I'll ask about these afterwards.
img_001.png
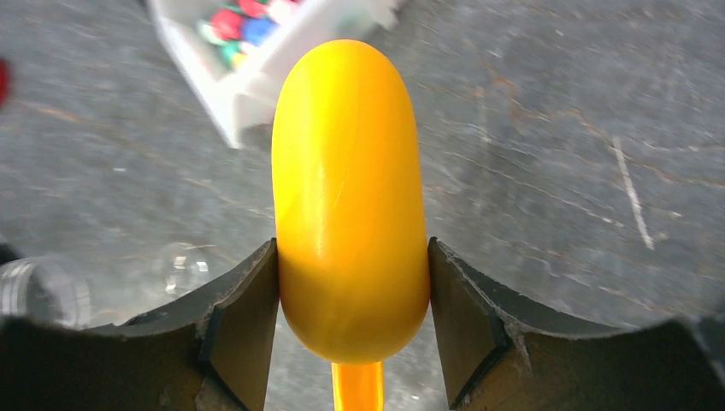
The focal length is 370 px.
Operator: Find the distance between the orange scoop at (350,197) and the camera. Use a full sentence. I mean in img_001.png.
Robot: From where the picture was taken, the orange scoop at (350,197) is about 118 millimetres away.
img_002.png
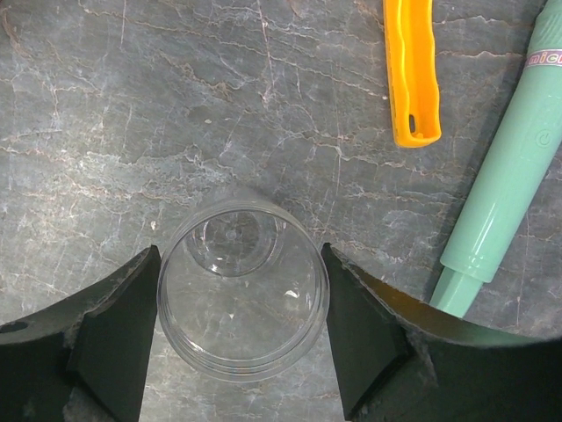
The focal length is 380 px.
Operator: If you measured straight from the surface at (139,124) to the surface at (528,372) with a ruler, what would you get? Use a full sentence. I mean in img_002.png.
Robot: The real-world distance between the surface at (139,124) and the surface at (528,372) is approximately 226 millimetres.
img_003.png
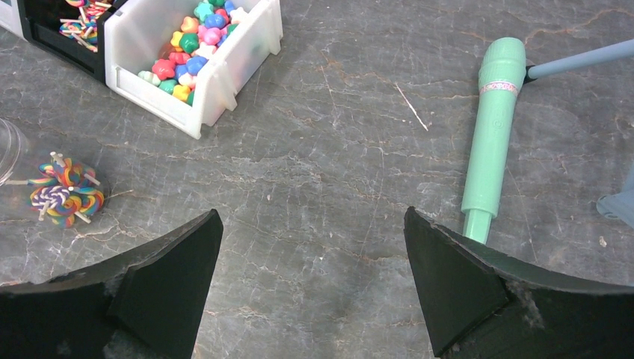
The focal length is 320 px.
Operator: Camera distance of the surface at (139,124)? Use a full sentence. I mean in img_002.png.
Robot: The surface at (139,124) sits 227 millimetres from the camera.
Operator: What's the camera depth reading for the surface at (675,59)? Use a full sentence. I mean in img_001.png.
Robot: The depth of the surface at (675,59) is 215 millimetres.
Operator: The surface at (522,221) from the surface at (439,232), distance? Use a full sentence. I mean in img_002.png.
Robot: The direct distance between the surface at (522,221) and the surface at (439,232) works out to 61 millimetres.
